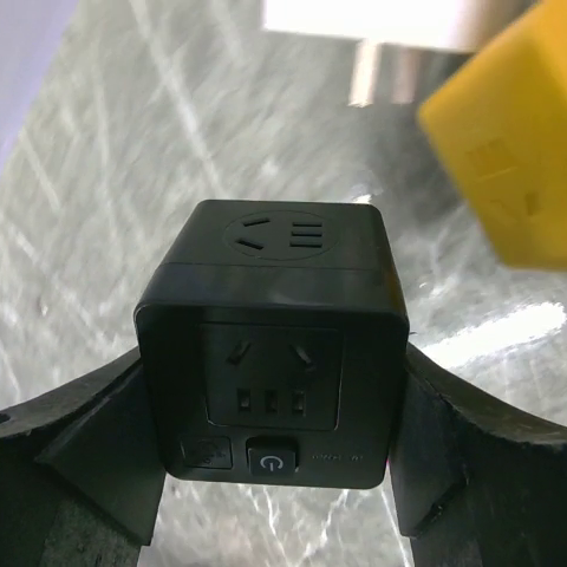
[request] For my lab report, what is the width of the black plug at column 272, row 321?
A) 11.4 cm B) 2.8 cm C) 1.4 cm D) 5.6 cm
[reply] D
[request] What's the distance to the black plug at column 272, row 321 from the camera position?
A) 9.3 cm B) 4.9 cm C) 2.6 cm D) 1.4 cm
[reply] A
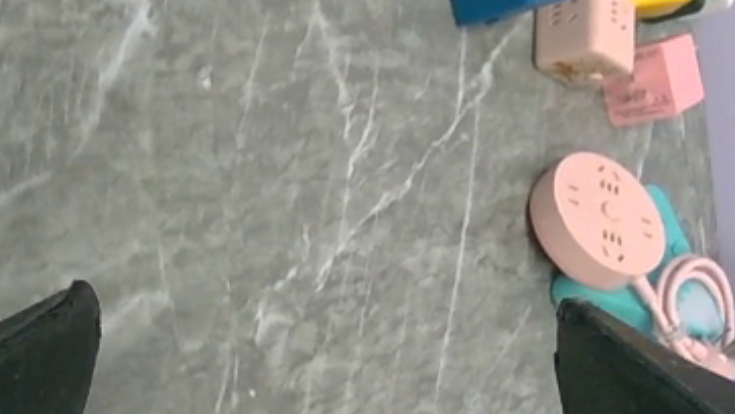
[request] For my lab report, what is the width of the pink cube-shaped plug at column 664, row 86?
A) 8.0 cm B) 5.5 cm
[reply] A
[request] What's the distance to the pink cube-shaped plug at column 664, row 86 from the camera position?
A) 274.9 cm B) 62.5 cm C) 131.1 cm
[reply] B
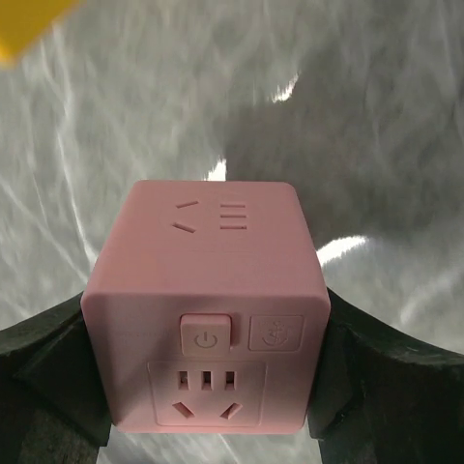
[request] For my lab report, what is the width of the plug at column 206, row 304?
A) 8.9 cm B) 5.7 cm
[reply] B
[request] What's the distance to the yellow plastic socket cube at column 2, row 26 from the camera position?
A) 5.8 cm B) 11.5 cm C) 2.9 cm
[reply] B
